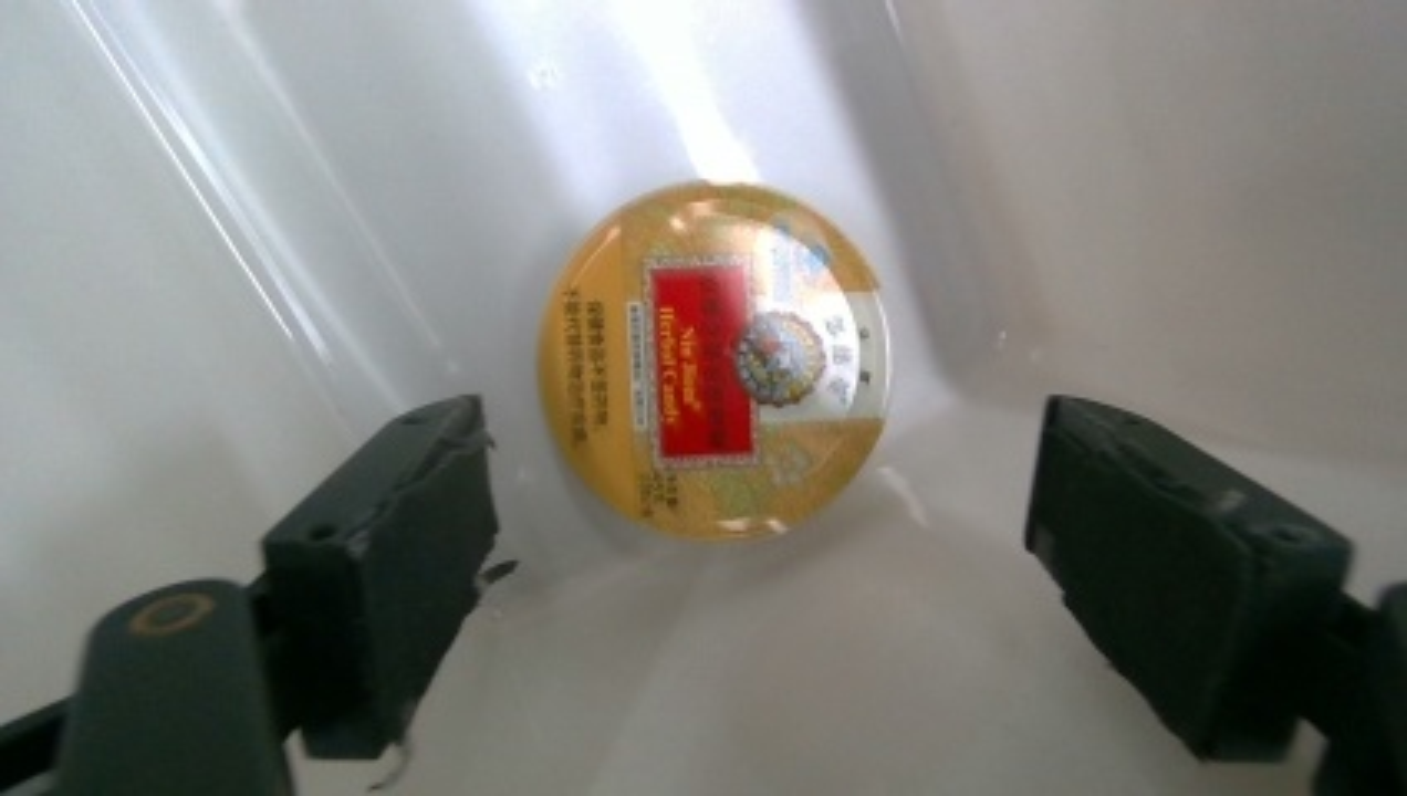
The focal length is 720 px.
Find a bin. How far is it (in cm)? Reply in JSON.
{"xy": [250, 250], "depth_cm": 15.0}
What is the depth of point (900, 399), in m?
0.177
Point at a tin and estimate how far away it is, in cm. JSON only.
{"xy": [721, 363], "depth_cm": 14.7}
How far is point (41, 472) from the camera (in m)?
0.153
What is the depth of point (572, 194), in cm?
15.7
